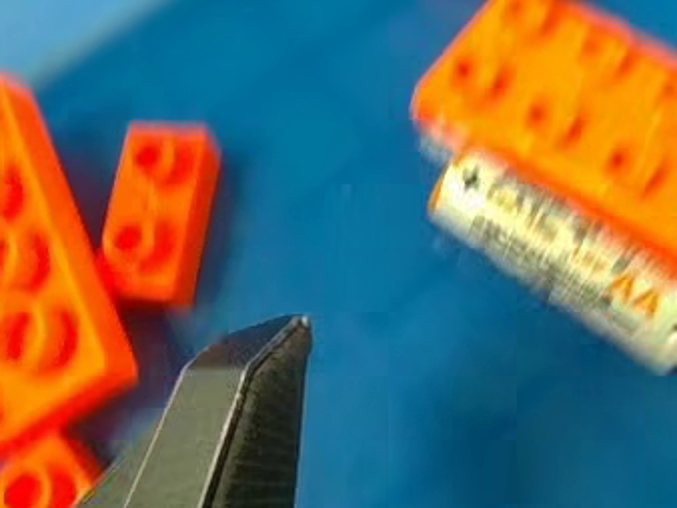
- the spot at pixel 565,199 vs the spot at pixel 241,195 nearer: the spot at pixel 565,199
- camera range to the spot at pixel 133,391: 14 cm
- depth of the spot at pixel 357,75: 16 cm
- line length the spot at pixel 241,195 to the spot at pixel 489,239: 5 cm
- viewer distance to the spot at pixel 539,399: 13 cm
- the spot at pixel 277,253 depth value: 15 cm
